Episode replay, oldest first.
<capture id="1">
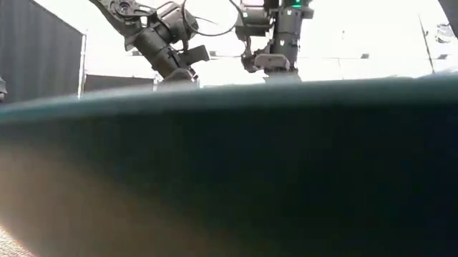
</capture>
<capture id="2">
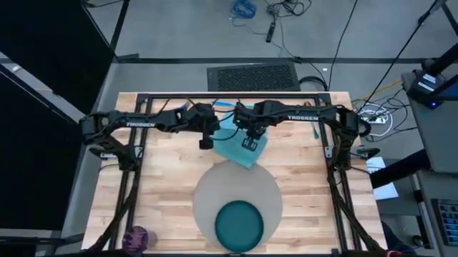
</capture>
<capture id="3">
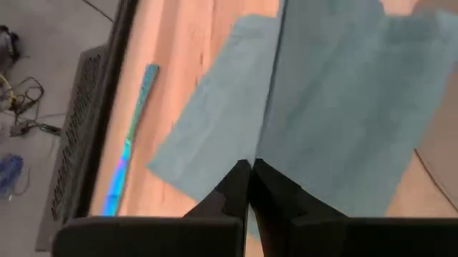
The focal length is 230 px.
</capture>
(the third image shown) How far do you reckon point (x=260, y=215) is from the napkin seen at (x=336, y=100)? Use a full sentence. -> The direct distance between point (x=260, y=215) and the napkin seen at (x=336, y=100) works out to 0.172 m.
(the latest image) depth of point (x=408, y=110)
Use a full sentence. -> Point (x=408, y=110) is at a depth of 0.197 m.
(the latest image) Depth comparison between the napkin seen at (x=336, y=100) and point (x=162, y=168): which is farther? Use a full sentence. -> Of the napkin seen at (x=336, y=100) and point (x=162, y=168), the more remote from the camera is point (x=162, y=168).
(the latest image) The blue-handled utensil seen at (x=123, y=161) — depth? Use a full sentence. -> Measured from the camera, the blue-handled utensil seen at (x=123, y=161) is 0.280 m away.
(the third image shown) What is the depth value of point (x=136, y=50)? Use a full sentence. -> The z-distance from the camera to point (x=136, y=50) is 0.344 m.
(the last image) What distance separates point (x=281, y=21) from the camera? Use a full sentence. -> As far as I can tell, point (x=281, y=21) is 0.275 m from the camera.
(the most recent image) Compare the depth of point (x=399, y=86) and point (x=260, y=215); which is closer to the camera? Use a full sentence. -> Of point (x=399, y=86) and point (x=260, y=215), the camera is closer to point (x=260, y=215).
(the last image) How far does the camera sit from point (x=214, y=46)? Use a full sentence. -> The estimated depth of point (x=214, y=46) from the camera is 0.296 m.
